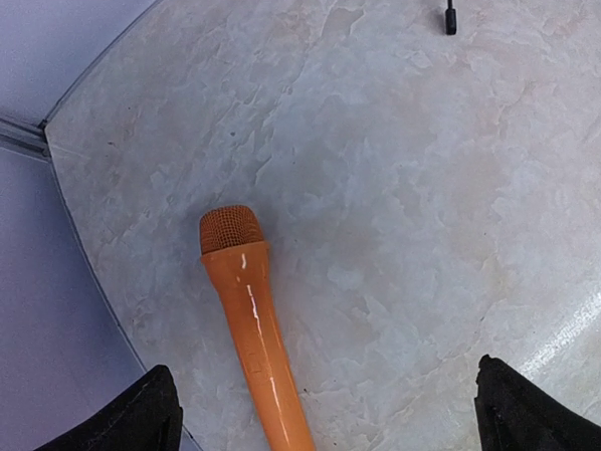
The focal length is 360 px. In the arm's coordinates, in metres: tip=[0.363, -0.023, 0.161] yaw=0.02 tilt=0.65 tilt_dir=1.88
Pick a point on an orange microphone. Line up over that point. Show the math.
Orange microphone: at (233, 244)
Where the gripper would land: (372, 315)
Error right in the picture ≈ -0.083 m
Error up in the picture ≈ 0.051 m
Picture right, in the arm's axes = (cos(yaw), sin(yaw)) = (cos(0.02), sin(0.02)) = (1.000, 0.020)
Picture up, in the arm's axes = (-sin(yaw), cos(yaw)) = (-0.020, 1.000)
Move = error right × picture right + error up × picture up = -0.083 × (1.000, 0.020) + 0.051 × (-0.020, 1.000) = (-0.084, 0.049) m
New position = tip + move = (0.363, -0.023) + (-0.084, 0.049) = (0.279, 0.026) m
Distance to move = √((-0.084)² + 0.049²) = 0.097 m
Already lined up (within 0.02 m)? 0.097 ≥ 0.02, so no
